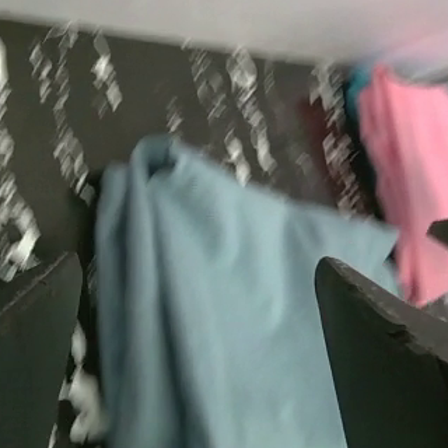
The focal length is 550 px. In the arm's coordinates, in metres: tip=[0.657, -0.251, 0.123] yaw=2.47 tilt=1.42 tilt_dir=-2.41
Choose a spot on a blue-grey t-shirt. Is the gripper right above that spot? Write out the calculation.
Blue-grey t-shirt: at (217, 339)
Where the gripper would land: (9, 333)
Gap right in the image: about 0.079 m
Gap up in the image: about 0.007 m
Image right, in the arm's axes = (cos(yaw), sin(yaw)) = (cos(2.47), sin(2.47)) = (-0.783, 0.622)
Image up, in the arm's axes = (-sin(yaw), cos(yaw)) = (-0.622, -0.783)
Move = gap right * image right + gap up * image up = 0.079 * (-0.783, 0.622) + 0.007 * (-0.622, -0.783) = (-0.066, 0.044) m
New position = tip + move = (0.657, -0.251) + (-0.066, 0.044) = (0.591, -0.207) m
Distance to move = sqrt((-0.066)^2 + 0.044^2) = 0.079 m
Lined up (within 0.02 m)? 0.079 >= 0.02, so no
